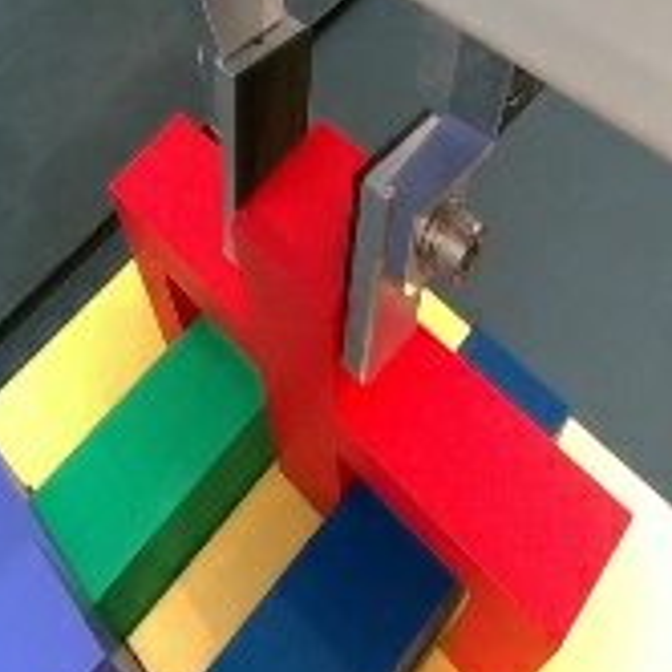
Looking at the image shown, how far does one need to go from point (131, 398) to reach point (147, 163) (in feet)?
0.190

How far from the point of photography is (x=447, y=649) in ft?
0.624

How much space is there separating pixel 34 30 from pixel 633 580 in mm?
328

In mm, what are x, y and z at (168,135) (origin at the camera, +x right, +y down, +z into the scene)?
(-53, -47, 198)

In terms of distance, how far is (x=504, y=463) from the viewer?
0.494ft

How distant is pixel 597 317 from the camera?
31.7 cm

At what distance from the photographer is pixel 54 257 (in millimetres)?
331

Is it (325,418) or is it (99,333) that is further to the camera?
(99,333)

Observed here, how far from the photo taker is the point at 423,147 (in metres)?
0.122

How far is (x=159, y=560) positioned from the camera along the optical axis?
197mm

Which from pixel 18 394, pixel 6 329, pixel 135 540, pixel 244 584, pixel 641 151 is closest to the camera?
pixel 135 540

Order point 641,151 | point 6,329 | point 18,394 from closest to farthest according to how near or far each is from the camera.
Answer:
point 18,394, point 6,329, point 641,151

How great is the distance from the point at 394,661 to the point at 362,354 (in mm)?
69

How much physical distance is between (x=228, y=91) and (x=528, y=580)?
0.102 meters

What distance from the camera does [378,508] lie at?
0.187m

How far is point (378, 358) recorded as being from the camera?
14.7cm

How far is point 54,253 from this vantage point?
0.331m

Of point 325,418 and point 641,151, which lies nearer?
point 325,418

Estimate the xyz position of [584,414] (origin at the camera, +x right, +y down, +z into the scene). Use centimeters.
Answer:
(11.1, 2.7, 29.4)

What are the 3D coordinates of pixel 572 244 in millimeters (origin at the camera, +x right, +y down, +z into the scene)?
(119, -34, 337)

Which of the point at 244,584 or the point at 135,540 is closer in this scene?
the point at 135,540

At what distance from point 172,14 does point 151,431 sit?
228mm

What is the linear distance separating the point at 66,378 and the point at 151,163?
0.089m
